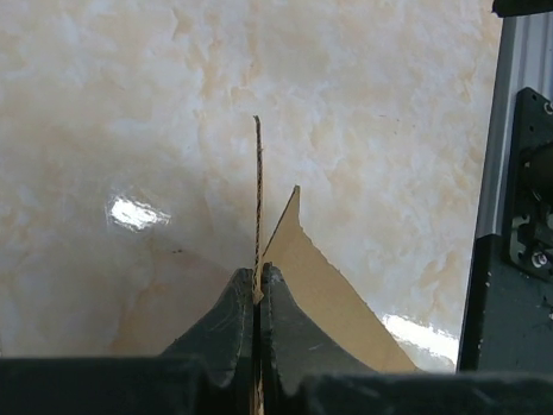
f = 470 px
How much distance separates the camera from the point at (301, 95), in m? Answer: 0.369 m.
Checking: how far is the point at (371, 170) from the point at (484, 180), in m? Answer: 0.136 m.
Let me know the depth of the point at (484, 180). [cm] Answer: 44.8 cm.
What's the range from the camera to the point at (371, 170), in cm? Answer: 38.3 cm.
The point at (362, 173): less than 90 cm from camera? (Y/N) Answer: Y.
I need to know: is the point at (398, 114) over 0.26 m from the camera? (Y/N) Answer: Y.
